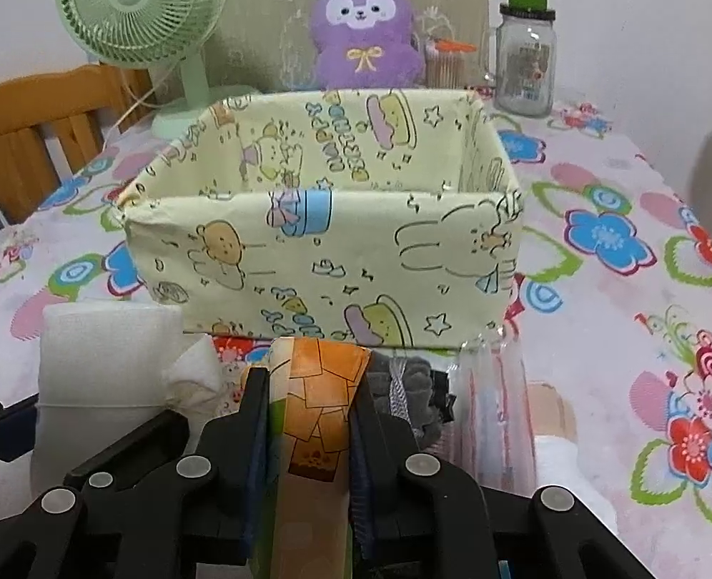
Does the spot at pixel x=489, y=99 or the spot at pixel x=301, y=282 sit farther from the camera? Reply in plain English. The spot at pixel x=489, y=99, it's more distant.
Guess how far the spot at pixel x=450, y=48 is from the lens. Reply in plain English. It's about 48.9 centimetres away.
Ranking the spot at pixel x=141, y=389 and the spot at pixel x=451, y=279 by distance from the camera, which comes out farther? Reply in plain English. The spot at pixel x=451, y=279, I'd say.
the spot at pixel x=229, y=275 further than 12 centimetres from cam
Yes or no? yes
Report the depth value at the spot at pixel x=675, y=373. Reply in plain English. 21.1 centimetres.
How far is the spot at pixel x=301, y=282 from the spot at pixel x=489, y=99? Reply in plain English. Around 47.3 centimetres.
